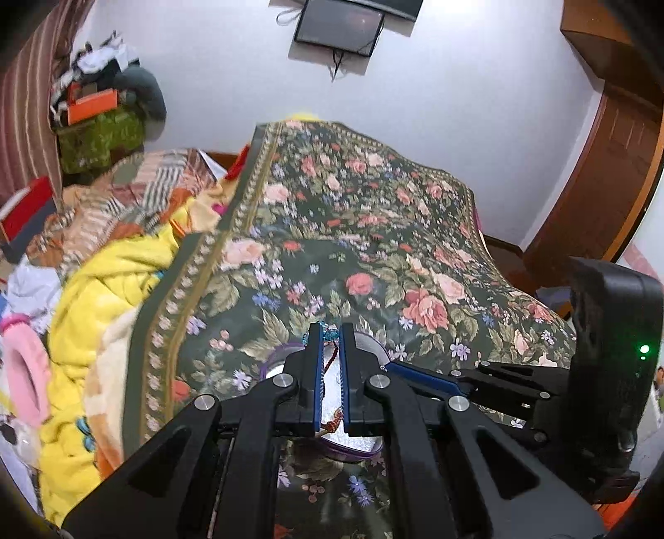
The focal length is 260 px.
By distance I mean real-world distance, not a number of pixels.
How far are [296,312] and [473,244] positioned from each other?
66.8cm

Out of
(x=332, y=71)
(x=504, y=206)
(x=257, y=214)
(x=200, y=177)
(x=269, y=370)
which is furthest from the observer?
(x=504, y=206)

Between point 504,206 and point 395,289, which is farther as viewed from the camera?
point 504,206

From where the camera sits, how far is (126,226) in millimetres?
462

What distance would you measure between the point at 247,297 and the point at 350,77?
1.347 meters

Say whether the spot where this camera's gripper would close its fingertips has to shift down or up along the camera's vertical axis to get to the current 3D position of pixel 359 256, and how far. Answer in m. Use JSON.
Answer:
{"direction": "up", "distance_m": 0.048}

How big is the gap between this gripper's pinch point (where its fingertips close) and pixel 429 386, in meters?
0.068

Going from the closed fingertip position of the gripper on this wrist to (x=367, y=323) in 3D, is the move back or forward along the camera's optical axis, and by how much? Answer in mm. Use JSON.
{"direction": "forward", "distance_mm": 108}

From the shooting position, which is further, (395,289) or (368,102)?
(368,102)

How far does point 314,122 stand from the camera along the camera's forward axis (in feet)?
2.095

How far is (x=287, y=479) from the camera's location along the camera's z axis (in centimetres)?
12.3

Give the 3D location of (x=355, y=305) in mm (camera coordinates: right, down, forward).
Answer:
(22, 37, 248)

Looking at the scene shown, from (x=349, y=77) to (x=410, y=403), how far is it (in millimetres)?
1451

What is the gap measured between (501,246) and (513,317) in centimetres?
214.1

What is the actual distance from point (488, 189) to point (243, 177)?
5.829 ft

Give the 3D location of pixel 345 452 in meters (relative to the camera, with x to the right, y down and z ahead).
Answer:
(0.008, 0.119, 0.132)

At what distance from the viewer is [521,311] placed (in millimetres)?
327

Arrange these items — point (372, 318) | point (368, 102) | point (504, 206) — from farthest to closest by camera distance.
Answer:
point (504, 206) > point (368, 102) > point (372, 318)

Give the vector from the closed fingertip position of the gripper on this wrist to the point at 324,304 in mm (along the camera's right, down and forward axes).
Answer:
(-7, 1, 114)

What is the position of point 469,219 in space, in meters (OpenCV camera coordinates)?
(0.456, -0.157, 0.754)

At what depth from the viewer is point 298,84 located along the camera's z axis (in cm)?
108.5

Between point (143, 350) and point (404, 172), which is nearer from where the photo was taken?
point (143, 350)

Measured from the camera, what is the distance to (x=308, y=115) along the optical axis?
4.004 feet

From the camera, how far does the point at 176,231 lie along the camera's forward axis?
11.34 inches

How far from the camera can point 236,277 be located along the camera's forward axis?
0.233m

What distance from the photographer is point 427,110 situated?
1206 mm

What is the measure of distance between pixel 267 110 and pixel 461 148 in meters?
1.208
